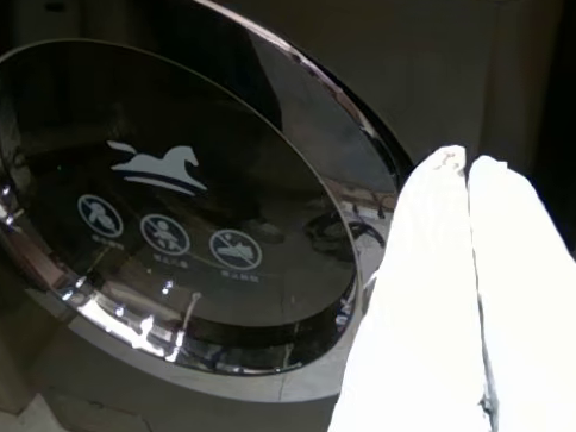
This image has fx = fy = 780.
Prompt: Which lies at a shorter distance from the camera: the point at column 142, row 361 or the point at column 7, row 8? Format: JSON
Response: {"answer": "point at column 7, row 8"}

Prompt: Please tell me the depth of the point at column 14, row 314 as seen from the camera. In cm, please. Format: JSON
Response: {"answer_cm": 107.2}

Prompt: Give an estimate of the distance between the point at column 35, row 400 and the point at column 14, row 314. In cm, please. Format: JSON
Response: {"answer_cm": 34.8}

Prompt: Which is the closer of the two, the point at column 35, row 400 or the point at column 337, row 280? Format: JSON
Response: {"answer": "point at column 337, row 280"}

